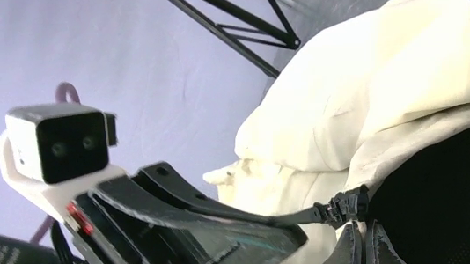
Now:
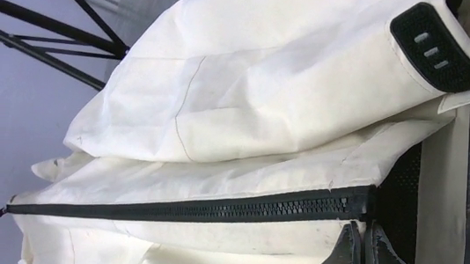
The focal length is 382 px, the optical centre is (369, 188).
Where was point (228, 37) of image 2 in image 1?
[401, 35]
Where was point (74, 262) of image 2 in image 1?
hidden
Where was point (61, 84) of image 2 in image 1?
[240, 66]
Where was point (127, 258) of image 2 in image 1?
hidden
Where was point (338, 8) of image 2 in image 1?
out of view
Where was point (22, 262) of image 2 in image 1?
hidden
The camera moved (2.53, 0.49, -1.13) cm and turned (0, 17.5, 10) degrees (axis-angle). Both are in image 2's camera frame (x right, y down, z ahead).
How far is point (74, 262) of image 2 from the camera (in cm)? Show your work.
In image 1: hidden, so can't triangulate
Depth by eye: about 42.8 cm
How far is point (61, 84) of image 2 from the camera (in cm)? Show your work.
In image 1: (240, 66)
Lens distortion: small
With the camera's turn undone = (240, 66) rotated by (0, -17.5, -10) degrees = (66, 84)
Disparity in x = 66 - 61 = 5 px, too small to triangulate
Depth by eye: about 75.9 cm
